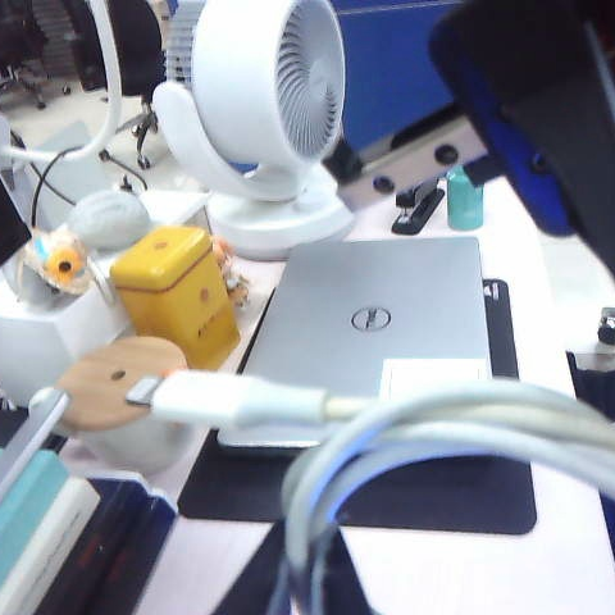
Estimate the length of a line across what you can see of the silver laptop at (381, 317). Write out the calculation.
Physical size ~ 22.7 cm
Opposite edges: (261, 322), (485, 314)
Apparent size = sqrt((485 - 261)**2 + (322 - 314)**2) = 224 px
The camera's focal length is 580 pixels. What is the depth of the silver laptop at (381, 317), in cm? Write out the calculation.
Distance = focal length * physical size / apparent size = 580 * 22.7 / 224 = 58.8 cm
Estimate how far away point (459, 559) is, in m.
0.395
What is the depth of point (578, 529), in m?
0.402
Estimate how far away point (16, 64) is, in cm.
457.3
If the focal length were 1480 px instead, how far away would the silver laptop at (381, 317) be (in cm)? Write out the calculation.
Distance = focal length * physical size / apparent size = 1480 * 22.7 / 224 = 150.0 cm
